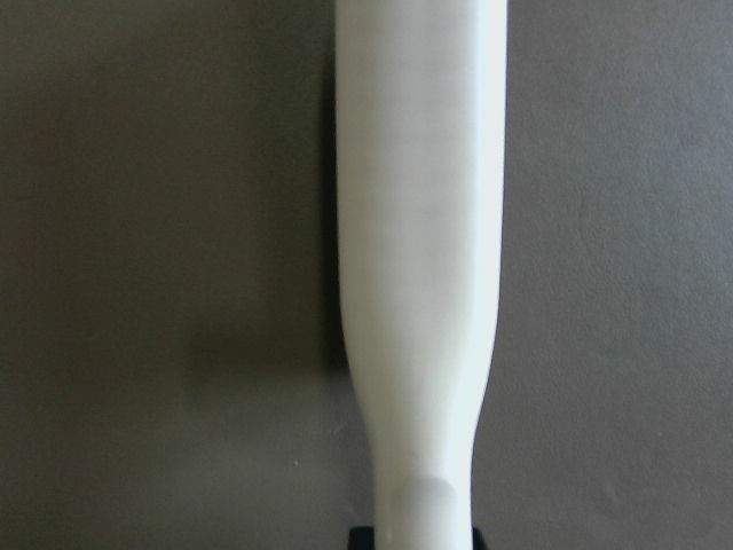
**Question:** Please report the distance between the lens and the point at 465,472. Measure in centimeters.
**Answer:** I'd say 12.4 cm.

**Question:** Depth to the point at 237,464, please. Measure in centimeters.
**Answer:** Maybe 18.6 cm.

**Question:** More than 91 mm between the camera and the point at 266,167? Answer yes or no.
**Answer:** Yes

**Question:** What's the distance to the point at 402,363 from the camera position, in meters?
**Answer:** 0.120 m, roughly.

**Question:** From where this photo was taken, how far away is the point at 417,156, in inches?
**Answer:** Roughly 4.8 in from the viewpoint.

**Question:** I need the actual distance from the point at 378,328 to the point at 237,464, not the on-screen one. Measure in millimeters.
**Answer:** The distance is about 96 mm.

